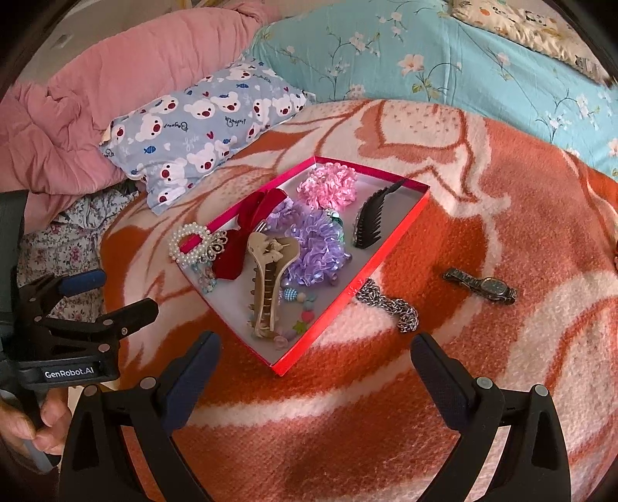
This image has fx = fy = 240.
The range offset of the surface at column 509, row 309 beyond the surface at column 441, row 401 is 9 cm.
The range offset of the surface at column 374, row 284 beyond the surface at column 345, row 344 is 4 cm.
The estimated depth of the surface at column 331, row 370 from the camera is 19 cm.
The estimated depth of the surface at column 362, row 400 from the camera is 16 cm.
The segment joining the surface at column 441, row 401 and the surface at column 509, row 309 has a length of 17 cm.
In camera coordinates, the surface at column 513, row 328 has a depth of 15 cm.
